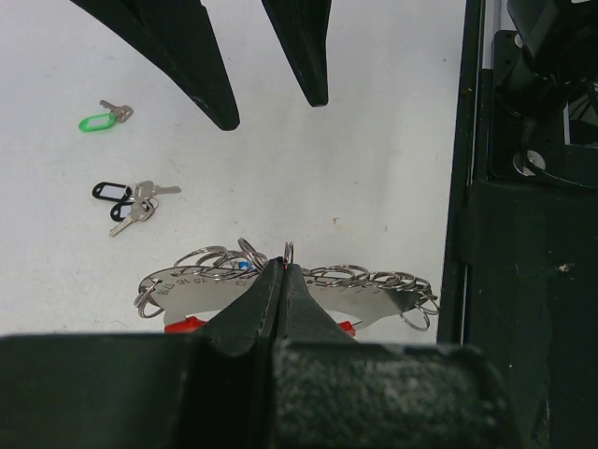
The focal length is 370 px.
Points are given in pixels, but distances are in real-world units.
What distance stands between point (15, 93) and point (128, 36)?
474 millimetres

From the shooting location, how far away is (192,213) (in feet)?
1.275

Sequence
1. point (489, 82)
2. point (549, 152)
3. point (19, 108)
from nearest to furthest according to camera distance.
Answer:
point (549, 152)
point (489, 82)
point (19, 108)

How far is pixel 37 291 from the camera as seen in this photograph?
1.231 ft

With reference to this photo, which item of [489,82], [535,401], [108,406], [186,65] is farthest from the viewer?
[489,82]

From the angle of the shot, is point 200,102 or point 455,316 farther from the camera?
point 455,316

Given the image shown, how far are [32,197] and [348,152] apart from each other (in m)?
0.366

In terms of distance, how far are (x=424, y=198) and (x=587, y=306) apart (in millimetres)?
164

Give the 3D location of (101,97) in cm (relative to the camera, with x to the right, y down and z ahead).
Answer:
(-25.1, -16.8, 46.8)

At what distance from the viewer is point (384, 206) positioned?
0.367m

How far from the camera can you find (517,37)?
41.5 cm

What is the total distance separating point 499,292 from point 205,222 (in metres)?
0.289

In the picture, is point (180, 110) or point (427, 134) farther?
point (180, 110)

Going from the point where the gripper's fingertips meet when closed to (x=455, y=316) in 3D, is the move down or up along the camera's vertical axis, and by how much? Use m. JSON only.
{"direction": "down", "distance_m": 0.061}

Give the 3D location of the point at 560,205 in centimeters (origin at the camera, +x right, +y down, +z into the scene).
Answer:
(25.0, -2.2, 34.5)

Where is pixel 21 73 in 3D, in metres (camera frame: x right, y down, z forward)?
(-0.380, -0.214, 0.502)

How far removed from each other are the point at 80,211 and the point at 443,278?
0.387m

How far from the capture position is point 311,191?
38.3 cm

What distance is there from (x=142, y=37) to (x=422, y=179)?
298 millimetres

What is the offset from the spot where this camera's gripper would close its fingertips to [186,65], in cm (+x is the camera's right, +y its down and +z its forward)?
(-4.3, -8.7, 0.9)

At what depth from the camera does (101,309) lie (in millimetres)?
360

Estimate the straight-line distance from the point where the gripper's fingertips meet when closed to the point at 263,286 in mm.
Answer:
37

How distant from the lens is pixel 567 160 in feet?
1.177

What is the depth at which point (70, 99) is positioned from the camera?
0.473 meters

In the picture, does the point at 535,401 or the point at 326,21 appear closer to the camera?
the point at 326,21

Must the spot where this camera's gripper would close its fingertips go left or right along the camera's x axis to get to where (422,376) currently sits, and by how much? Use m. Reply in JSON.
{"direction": "right", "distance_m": 0.016}

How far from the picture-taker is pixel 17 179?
0.434m
